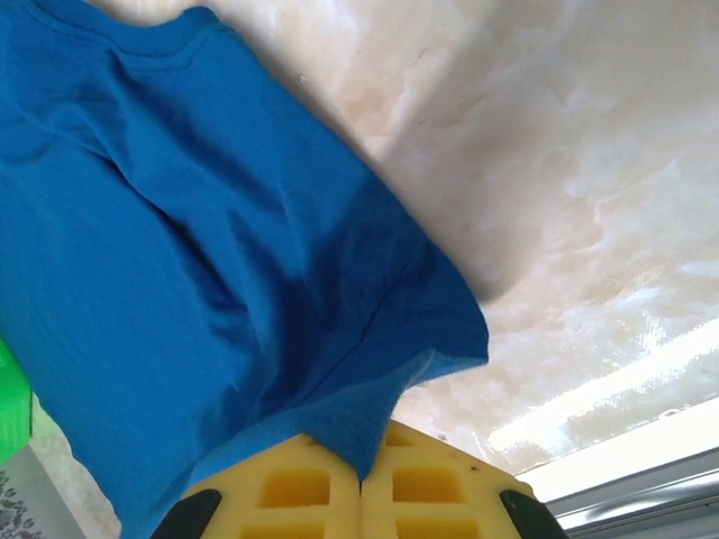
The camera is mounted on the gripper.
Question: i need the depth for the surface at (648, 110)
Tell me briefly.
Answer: From the lens, the surface at (648, 110) is about 13.8cm away.

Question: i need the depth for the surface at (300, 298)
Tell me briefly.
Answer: From the lens, the surface at (300, 298) is about 23.8cm away.

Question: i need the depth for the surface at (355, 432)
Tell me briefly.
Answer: From the lens, the surface at (355, 432) is about 8.1cm away.

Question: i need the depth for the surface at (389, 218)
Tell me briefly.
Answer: From the lens, the surface at (389, 218) is about 20.0cm away.

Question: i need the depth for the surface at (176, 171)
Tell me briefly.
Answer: From the lens, the surface at (176, 171) is about 25.6cm away.

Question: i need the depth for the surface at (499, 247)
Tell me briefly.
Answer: From the lens, the surface at (499, 247) is about 17.9cm away.

